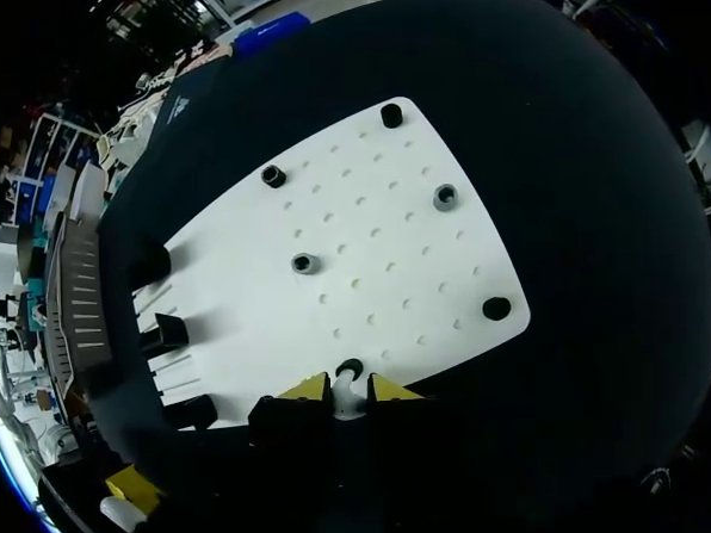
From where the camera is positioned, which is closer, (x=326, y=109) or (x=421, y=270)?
(x=421, y=270)

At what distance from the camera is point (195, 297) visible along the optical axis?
0.515 feet

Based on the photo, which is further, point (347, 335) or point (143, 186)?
point (143, 186)

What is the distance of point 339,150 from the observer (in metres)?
0.14

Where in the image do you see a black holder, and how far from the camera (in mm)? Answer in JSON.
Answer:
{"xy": [347, 367], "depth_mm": 118}

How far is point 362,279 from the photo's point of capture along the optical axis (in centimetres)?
13.0

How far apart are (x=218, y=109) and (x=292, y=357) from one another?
0.24 m

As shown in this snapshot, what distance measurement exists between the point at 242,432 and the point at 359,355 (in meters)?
0.12

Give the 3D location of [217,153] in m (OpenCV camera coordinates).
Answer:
(-0.117, -0.099, 0.177)

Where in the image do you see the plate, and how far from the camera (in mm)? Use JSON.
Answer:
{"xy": [382, 219], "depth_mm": 131}

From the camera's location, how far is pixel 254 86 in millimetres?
180

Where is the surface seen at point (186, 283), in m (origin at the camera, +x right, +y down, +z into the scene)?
(-0.128, 0.011, 0.160)

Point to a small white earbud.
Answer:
(344, 400)

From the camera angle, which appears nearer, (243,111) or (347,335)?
(347,335)

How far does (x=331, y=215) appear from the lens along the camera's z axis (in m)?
0.14

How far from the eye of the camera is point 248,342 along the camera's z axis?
143 mm

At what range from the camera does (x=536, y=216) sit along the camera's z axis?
0.12 meters

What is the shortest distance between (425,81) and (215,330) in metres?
0.23

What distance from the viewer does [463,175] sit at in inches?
4.84

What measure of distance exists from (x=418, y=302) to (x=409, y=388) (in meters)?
0.05
